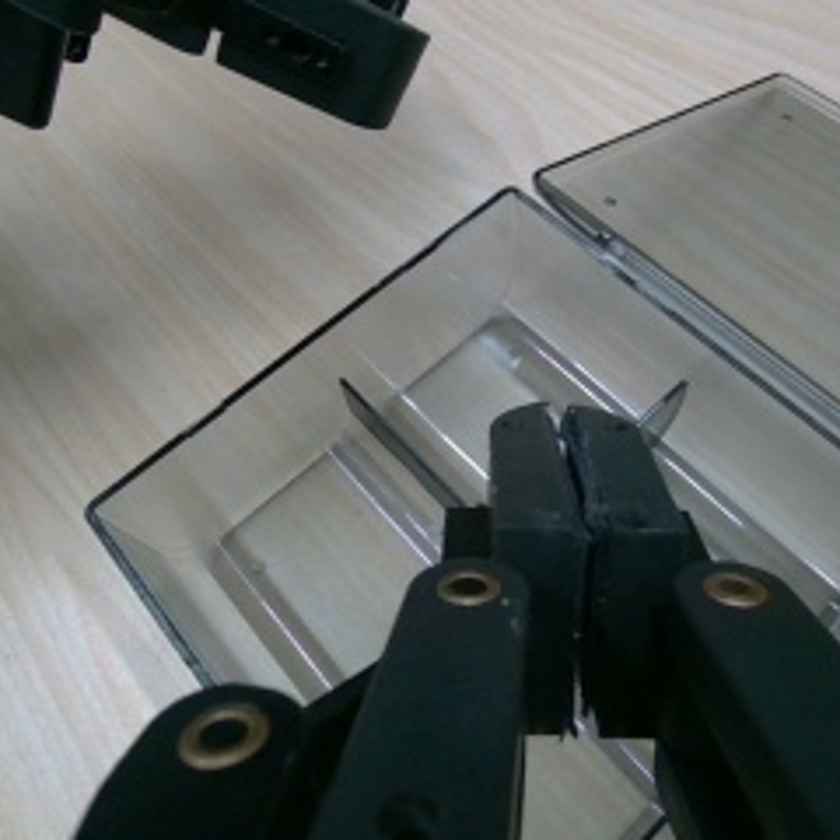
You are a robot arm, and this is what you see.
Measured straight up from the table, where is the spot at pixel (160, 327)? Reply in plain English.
Relative to the table, the height of the spot at pixel (160, 327) is 0 mm.

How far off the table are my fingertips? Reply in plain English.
The fingertips are 83 mm off the table.

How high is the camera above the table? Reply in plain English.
The lens's height over the table is 187 mm.

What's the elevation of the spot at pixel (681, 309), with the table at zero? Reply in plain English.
Relative to the table, the height of the spot at pixel (681, 309) is 45 mm.

